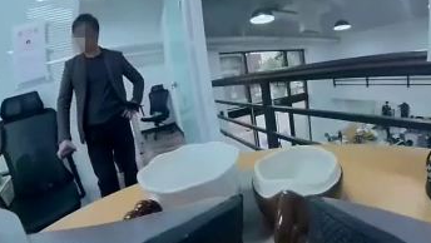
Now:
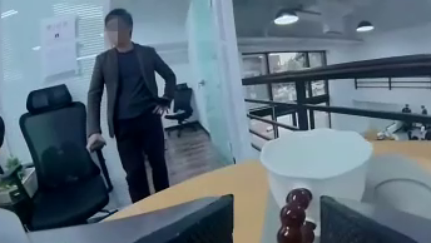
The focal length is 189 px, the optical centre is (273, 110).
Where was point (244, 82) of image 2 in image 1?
[218, 83]
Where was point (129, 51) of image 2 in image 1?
[97, 57]
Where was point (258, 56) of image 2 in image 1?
[238, 56]
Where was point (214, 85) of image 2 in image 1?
[186, 88]
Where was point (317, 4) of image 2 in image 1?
[293, 3]
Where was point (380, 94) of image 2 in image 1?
[358, 92]
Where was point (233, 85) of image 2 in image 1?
[203, 88]
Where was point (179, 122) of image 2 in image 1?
[156, 124]
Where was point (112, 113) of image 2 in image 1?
[81, 119]
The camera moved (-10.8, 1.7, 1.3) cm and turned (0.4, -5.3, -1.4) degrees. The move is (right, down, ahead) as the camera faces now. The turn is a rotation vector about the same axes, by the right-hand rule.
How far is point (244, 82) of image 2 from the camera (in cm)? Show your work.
Same point in image 1: (218, 83)
Lens distortion: small
With the camera's turn undone = (218, 83) rotated by (-0.4, 5.3, 1.4) degrees = (237, 84)
Disparity in x = 237 - 244 = -7 px, too small to triangulate
Depth ~ 178.4 cm
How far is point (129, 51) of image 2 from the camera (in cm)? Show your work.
Same point in image 1: (97, 57)
Lens distortion: too large to triangulate
Depth ~ 109.9 cm
